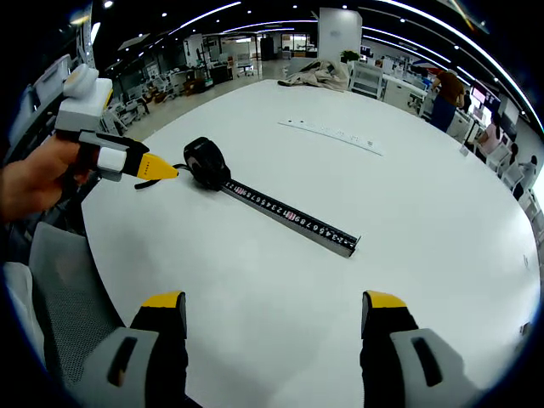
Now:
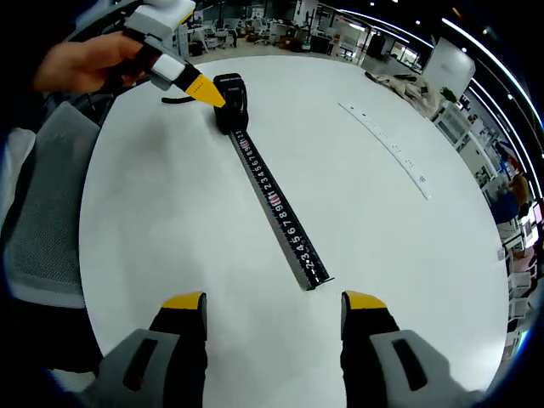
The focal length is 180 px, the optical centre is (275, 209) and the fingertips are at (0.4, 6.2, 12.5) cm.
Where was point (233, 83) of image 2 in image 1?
[205, 147]
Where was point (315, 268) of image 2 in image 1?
[345, 239]
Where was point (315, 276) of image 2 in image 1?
[349, 244]
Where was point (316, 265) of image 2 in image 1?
[344, 237]
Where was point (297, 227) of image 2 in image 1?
[317, 223]
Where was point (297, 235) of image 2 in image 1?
[320, 227]
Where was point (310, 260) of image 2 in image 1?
[339, 237]
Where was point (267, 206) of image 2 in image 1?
[288, 222]
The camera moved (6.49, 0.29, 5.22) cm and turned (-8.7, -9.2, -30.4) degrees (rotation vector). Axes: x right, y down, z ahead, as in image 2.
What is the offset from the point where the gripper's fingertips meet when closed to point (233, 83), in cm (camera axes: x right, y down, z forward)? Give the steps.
Match in image 1: (205, 147)
Lens distortion: too large to triangulate
Depth by eye: about 20.3 cm
Right of the camera: about -5.9 cm
Down from the camera: about -17.7 cm
Offset = (right, down, depth) - fingertips = (-5.9, -17.7, 20.3) - (0.4, 6.2, 12.5) = (-6.3, -23.9, 7.8) cm
Would closing now pinch that exact spot? no
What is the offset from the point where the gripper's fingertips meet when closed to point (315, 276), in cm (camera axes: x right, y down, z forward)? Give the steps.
Match in image 1: (349, 244)
Lens distortion: small
Corrected for the turn = (349, 244) rotated by (8.7, 9.2, 30.4) degrees = (358, 260)
Disparity in x = 358 - 315 = 43 px
Pixels from centre = 358 - 275 = 83 px
Depth = (focal length * move right - pixels from centre * move ahead) / disparity = (180 * 6.49 - 83 * 5.22) / 43 = (1168.2 - 433.26) / 43 = 734.94 / 43 = 17.1 cm
Right of the camera: about 4.1 cm
Down from the camera: about 6.7 cm
Offset = (right, down, depth) - fingertips = (4.1, 6.7, 17.1) - (0.4, 6.2, 12.5) = (3.7, 0.5, 4.6) cm
Would closing now pinch that exact spot? no
